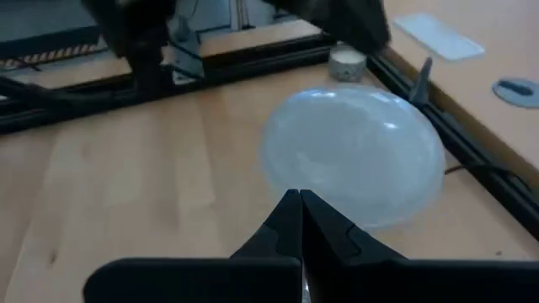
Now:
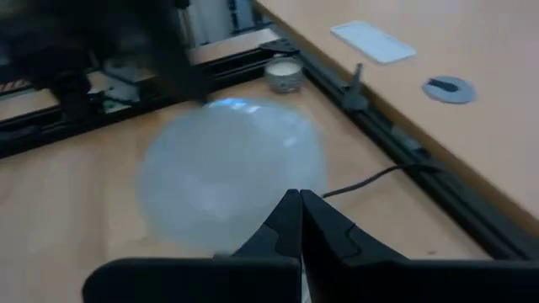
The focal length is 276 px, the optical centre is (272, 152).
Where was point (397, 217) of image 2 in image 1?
[463, 215]
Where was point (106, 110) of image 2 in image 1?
[175, 82]
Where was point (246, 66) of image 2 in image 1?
[308, 51]
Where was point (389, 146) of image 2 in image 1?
[457, 144]
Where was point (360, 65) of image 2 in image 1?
[429, 60]
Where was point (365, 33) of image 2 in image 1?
[430, 27]
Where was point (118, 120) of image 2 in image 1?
[183, 93]
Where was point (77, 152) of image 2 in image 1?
[145, 119]
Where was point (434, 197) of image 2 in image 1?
[503, 200]
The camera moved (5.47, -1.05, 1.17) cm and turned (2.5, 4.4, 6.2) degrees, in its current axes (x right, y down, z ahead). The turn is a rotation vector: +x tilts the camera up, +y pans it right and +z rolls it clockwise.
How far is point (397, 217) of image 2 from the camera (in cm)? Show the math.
In image 1: (463, 215)
Lens distortion: small
Corrected for the turn = (463, 215) rotated by (-2.5, -4.4, -6.2) degrees = (441, 205)
Shift in x = 441 - 397 = 44 px
Pixels from centre = 441 - 272 = 169 px
Depth = (focal length · move right - pixels from centre · move ahead) / shift = (276 · 5.47 - 169 · 1.17) / 44 = (1509.72 - 197.73) / 44 = 1311.99 / 44 = 29.8 cm
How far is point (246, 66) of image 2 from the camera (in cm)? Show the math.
In image 1: (308, 51)
Lens distortion: small
Corrected for the turn = (308, 51) rotated by (-2.5, -4.4, -6.2) degrees = (276, 63)
Shift in x = 276 - 246 = 30 px
Pixels from centre = 276 - 272 = 4 px
Depth = (focal length · move right - pixels from centre · move ahead) / shift = (276 · 5.47 - 4 · 1.17) / 30 = (1509.72 - 4.68) / 30 = 1505.04 / 30 = 50.2 cm
